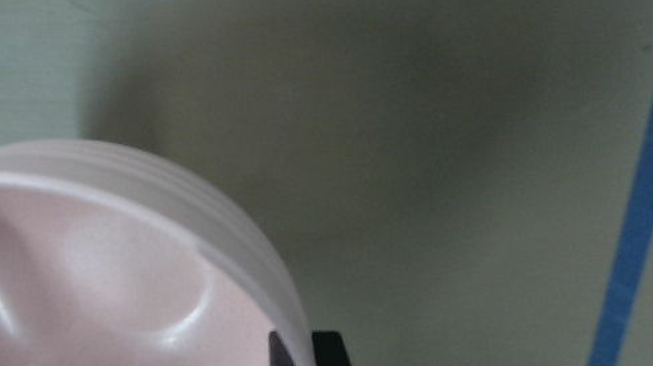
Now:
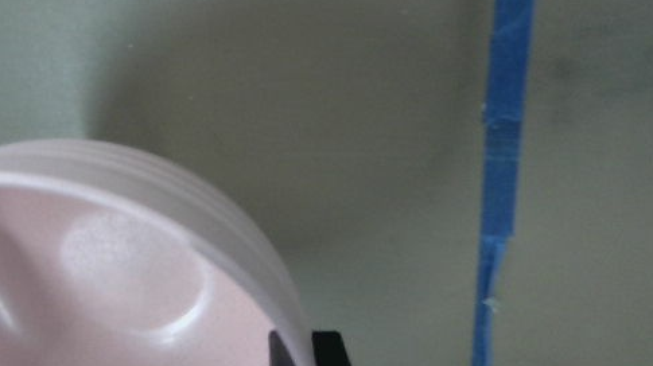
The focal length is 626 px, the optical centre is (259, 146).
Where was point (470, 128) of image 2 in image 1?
out of view
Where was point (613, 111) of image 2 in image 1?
out of view
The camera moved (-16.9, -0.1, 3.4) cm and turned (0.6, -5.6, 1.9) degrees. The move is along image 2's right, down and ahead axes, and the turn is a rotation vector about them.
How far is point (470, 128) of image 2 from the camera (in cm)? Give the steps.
Match in image 1: out of view, so can't triangulate
Depth by eye: about 18.2 cm
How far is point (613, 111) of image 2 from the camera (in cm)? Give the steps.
Match in image 1: out of view, so can't triangulate
Depth by eye: about 17.2 cm
